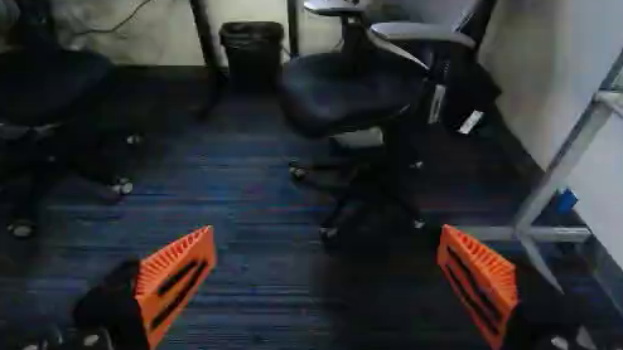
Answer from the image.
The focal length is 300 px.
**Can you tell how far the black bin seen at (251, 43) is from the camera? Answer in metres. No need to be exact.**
1.8 meters

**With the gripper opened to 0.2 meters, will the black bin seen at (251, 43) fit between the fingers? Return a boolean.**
false

